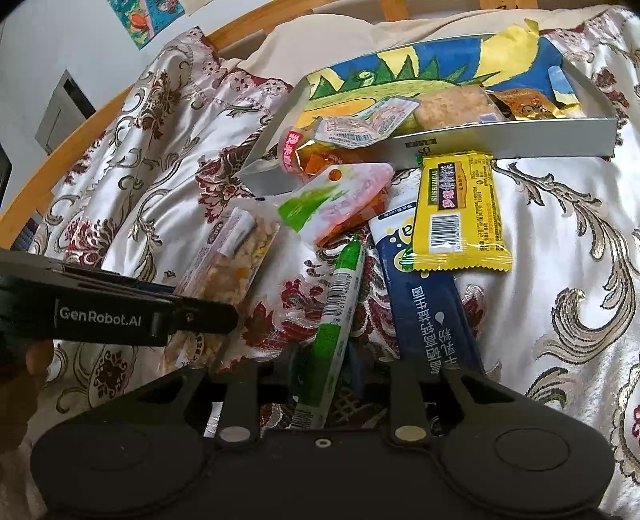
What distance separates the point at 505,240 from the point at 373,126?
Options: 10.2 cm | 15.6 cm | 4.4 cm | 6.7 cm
15.6 cm
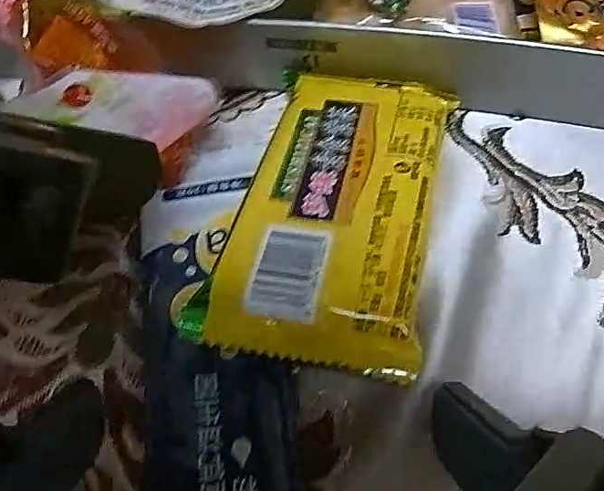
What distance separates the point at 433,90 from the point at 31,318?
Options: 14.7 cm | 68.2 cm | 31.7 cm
14.7 cm
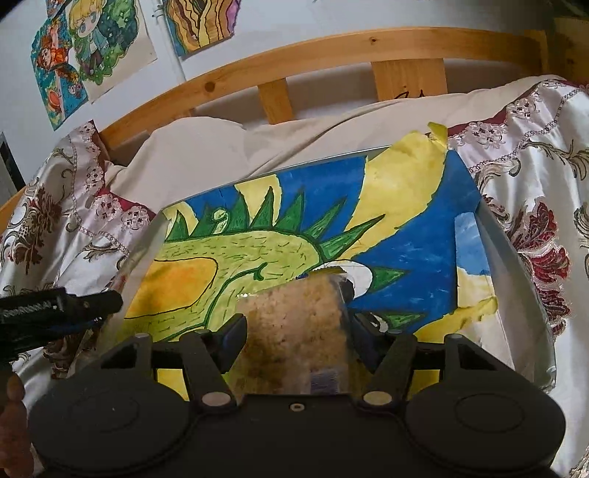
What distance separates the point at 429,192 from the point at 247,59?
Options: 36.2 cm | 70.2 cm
36.2 cm
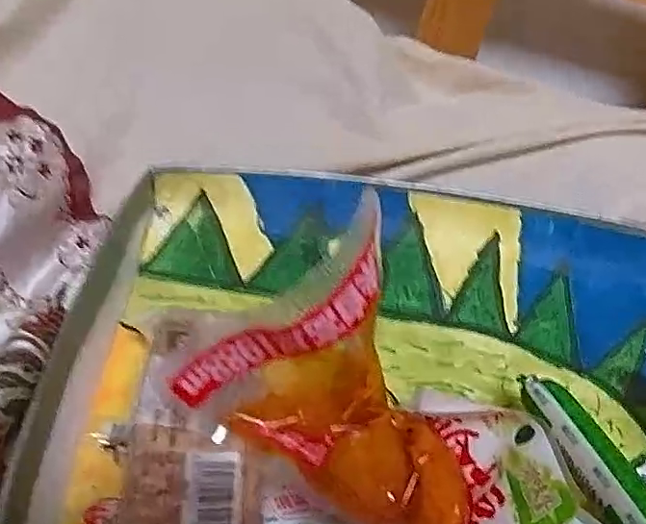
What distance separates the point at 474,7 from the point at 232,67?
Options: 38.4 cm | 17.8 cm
17.8 cm
